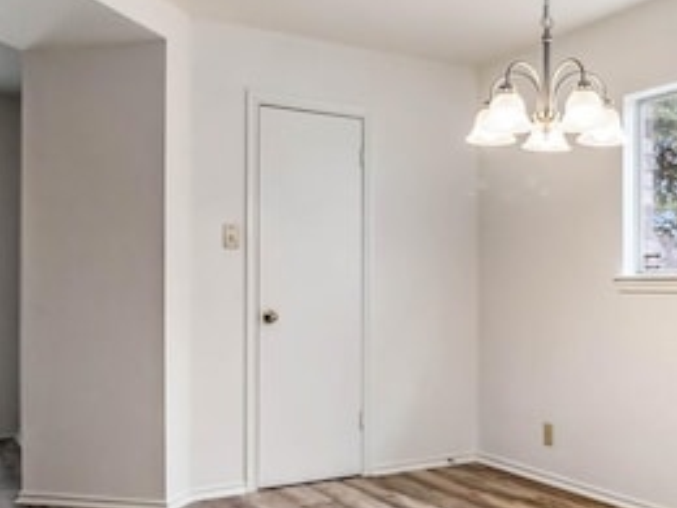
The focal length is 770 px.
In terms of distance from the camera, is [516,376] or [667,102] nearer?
[667,102]

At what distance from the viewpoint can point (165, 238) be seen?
12.9 feet

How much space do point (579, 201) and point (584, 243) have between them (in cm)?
23

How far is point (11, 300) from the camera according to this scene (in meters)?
5.95

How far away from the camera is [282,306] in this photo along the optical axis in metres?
4.30

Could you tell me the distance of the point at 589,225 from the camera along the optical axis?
396cm

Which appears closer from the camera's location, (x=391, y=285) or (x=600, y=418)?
(x=600, y=418)

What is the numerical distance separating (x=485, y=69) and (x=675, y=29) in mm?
1440

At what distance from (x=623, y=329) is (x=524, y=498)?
3.42 feet

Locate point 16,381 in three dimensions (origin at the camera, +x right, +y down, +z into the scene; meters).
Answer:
(-2.33, 0.96, 5.90)

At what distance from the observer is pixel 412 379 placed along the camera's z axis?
15.2 feet

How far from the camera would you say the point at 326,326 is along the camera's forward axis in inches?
174

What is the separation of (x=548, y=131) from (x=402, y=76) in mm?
2324

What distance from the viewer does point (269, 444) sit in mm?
4241

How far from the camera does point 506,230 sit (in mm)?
4584

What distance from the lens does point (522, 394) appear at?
14.5ft

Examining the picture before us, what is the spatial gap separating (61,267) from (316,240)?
4.35 feet

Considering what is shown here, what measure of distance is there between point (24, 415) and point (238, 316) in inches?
46.7

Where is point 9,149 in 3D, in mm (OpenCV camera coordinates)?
(-2383, -740, 6053)

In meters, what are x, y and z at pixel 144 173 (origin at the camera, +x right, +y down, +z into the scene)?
(-0.94, -0.39, 3.99)
